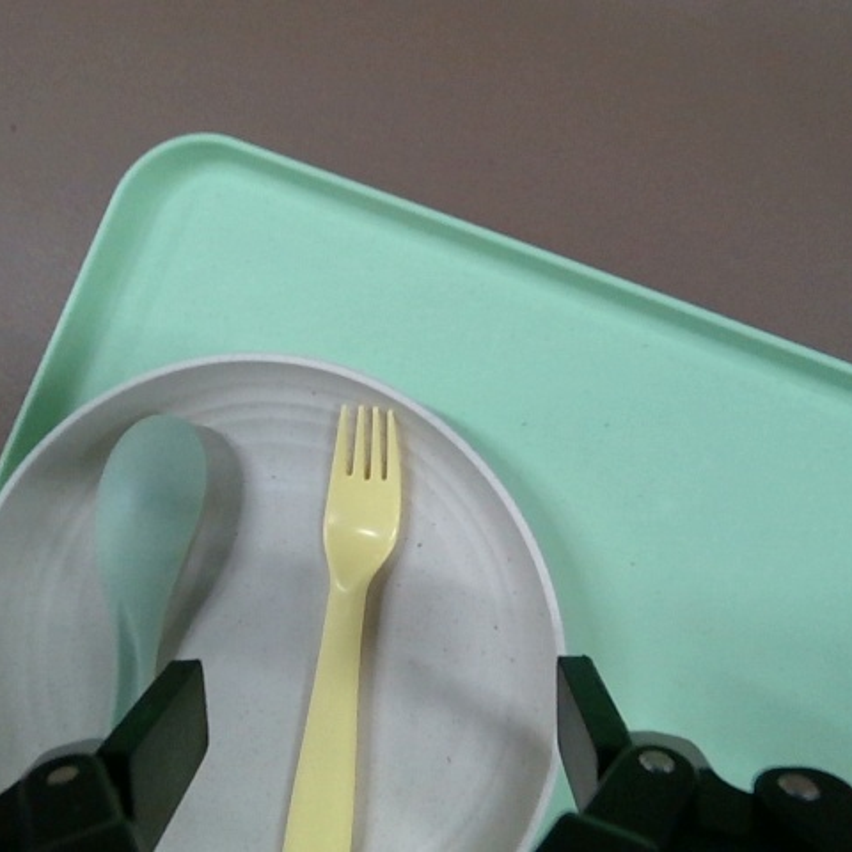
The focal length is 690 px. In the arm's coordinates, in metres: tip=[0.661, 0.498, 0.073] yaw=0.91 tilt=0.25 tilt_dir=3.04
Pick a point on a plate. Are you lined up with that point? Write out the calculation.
Plate: at (458, 712)
Where the gripper would land: (415, 634)
Error right in the picture ≈ 0.013 m
Error up in the picture ≈ -0.025 m
Picture right, in the arm's axes = (cos(yaw), sin(yaw)) = (cos(0.91), sin(0.91)) = (0.614, 0.790)
Picture up, in the arm's axes = (-sin(yaw), cos(yaw)) = (-0.790, 0.614)
Move = error right · picture right + error up · picture up = 0.013 · (0.614, 0.790) + (-0.025) · (-0.790, 0.614) = (0.028, -0.005) m
Target = tip + move = (0.661, 0.498) + (0.028, -0.005) = (0.689, 0.493) m
Length of the move = √(0.028² + (-0.005)²) = 0.028 m
Lined up (within 0.02 m)? 0.028 ≥ 0.02, so no
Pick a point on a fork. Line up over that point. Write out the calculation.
Fork: at (348, 595)
Where the gripper would land: (415, 634)
Error right in the picture ≈ -0.018 m
Error up in the picture ≈ 0.014 m
Picture right, in the arm's axes = (cos(yaw), sin(yaw)) = (cos(0.91), sin(0.91)) = (0.614, 0.790)
Picture up, in the arm's axes = (-sin(yaw), cos(yaw)) = (-0.790, 0.614)
Move = error right · picture right + error up · picture up = -0.018 · (0.614, 0.790) + 0.014 · (-0.790, 0.614) = (-0.022, -0.006) m
Target = tip + move = (0.661, 0.498) + (-0.022, -0.006) = (0.639, 0.492) m
Length of the move = √((-0.022)² + (-0.006)²) = 0.023 m
Lined up before moving (within 0.02 m)? 0.023 ≥ 0.02, so no
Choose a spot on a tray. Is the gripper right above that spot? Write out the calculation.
Tray: at (707, 533)
Where the gripper would land: (415, 634)
Error right in the picture ≈ 0.094 m
Error up in the picture ≈ 0.030 m
Picture right, in the arm's axes = (cos(yaw), sin(yaw)) = (cos(0.91), sin(0.91)) = (0.614, 0.790)
Picture up, in the arm's axes = (-sin(yaw), cos(yaw)) = (-0.790, 0.614)
Move = error right · picture right + error up · picture up = 0.094 · (0.614, 0.790) + 0.030 · (-0.790, 0.614) = (0.034, 0.093) m
Target = tip + move = (0.661, 0.498) + (0.034, 0.093) = (0.695, 0.591) m
Length of the move = √(0.034² + 0.093²) = 0.099 m
Lined up (within 0.02 m)? 0.099 ≥ 0.02, so no
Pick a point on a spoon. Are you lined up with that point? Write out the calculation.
Spoon: at (148, 515)
Where the gripper would land: (415, 634)
Error right in the picture ≈ -0.072 m
Error up in the picture ≈ 0.039 m
Picture right, in the arm's axes = (cos(yaw), sin(yaw)) = (cos(0.91), sin(0.91)) = (0.614, 0.790)
Picture up, in the arm's axes = (-sin(yaw), cos(yaw)) = (-0.790, 0.614)
Move = error right · picture right + error up · picture up = -0.072 · (0.614, 0.790) + 0.039 · (-0.790, 0.614) = (-0.075, -0.033) m
Target = tip + move = (0.661, 0.498) + (-0.075, -0.033) = (0.586, 0.465) m
Length of the move = √((-0.075)² + (-0.033)²) = 0.082 m
Lined up (within 0.02 m)? 0.082 ≥ 0.02, so no
